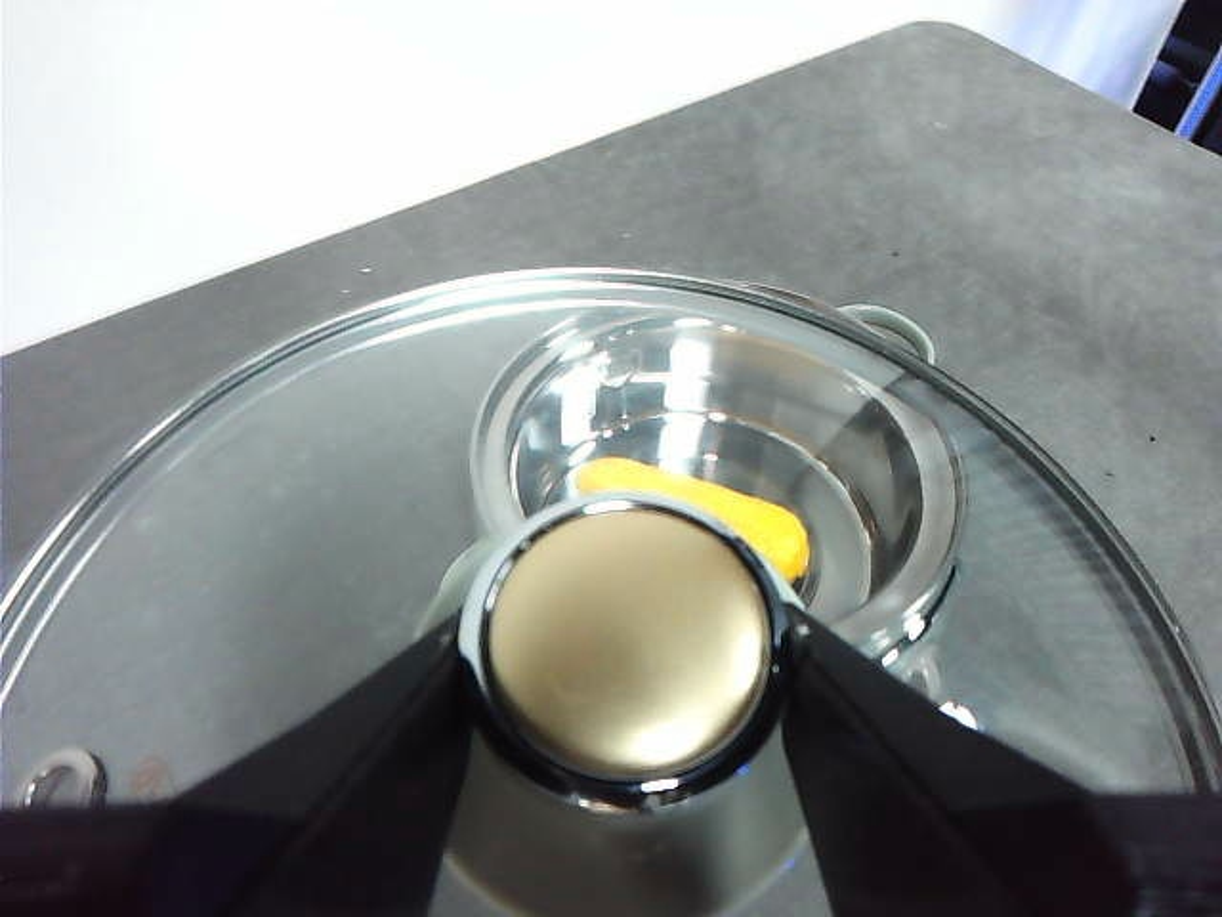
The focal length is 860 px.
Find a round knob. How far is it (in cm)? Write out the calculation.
Location: (631, 644)
Edges: (487, 644), (768, 644)
Size in the image = 768 − 487 = 281 px
Actual size ≈ 3.4 cm
Depth = focal length × actual size ÷ size in the image = 860 × 3.4 ÷ 281 = 10.4 cm
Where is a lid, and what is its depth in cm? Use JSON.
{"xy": [260, 554], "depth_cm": 53.8}
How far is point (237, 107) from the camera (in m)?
0.62
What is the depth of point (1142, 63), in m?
1.44
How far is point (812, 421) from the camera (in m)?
0.46
